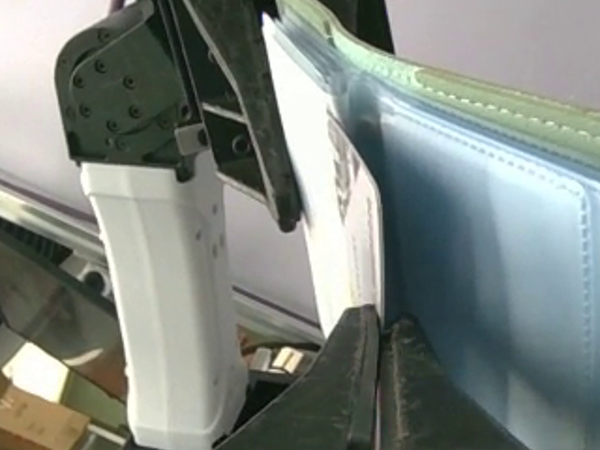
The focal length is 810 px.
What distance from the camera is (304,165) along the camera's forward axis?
19.8 cm

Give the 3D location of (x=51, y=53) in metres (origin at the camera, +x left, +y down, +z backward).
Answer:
(0.220, -0.154, -0.758)

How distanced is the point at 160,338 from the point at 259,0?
0.786 feet

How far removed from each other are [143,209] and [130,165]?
23 millimetres

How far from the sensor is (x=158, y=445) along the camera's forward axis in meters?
0.46

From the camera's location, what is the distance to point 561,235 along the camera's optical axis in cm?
11.0

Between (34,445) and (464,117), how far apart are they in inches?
173.06

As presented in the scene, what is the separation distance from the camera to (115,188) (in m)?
0.39

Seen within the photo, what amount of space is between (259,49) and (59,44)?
22.52 inches

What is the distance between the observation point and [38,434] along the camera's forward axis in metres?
4.21

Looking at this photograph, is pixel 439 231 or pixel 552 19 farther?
pixel 552 19

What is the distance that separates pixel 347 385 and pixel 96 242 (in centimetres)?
74.4

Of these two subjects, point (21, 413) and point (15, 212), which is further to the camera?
point (21, 413)

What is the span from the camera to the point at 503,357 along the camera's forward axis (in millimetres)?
130

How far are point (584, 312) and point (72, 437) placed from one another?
4.39 meters

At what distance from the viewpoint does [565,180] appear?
106 mm

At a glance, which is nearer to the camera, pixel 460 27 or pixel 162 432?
pixel 162 432

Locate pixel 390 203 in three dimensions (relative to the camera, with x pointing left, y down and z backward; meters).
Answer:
(-0.018, -0.004, -0.152)

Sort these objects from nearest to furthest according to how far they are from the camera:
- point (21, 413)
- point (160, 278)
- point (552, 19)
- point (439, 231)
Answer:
point (439, 231) < point (160, 278) < point (552, 19) < point (21, 413)

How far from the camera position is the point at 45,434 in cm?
421.0

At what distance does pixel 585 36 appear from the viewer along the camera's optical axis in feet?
2.06

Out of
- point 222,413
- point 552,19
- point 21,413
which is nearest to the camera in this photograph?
point 222,413

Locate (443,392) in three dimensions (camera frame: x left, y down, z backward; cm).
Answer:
(-1.8, 2.1, -9.9)
